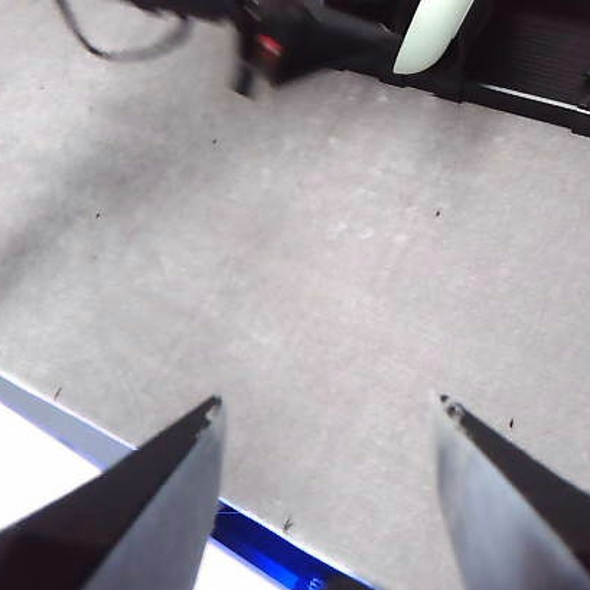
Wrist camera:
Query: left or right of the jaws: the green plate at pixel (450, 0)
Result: right
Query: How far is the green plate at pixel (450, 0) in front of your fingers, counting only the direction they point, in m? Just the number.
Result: 0.327
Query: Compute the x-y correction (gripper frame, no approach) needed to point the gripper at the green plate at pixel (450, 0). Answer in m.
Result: right: 0.067 / up: 0.091
